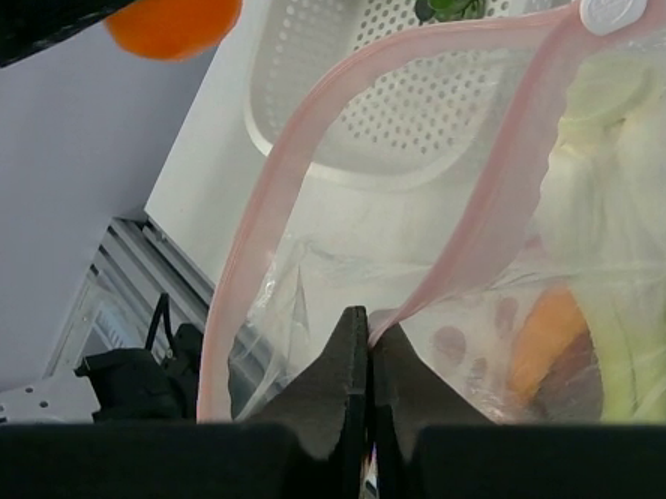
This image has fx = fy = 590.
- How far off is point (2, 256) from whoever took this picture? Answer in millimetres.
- Close to 711 millimetres.
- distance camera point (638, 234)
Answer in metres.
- Depth: 0.343 metres.
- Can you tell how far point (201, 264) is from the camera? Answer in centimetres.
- Roughly 65.4 centimetres.
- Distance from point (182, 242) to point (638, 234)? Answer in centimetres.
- Close to 48.8 centimetres.
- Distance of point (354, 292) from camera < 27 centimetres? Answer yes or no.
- no
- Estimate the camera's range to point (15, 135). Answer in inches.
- Its depth is about 25.5 inches.
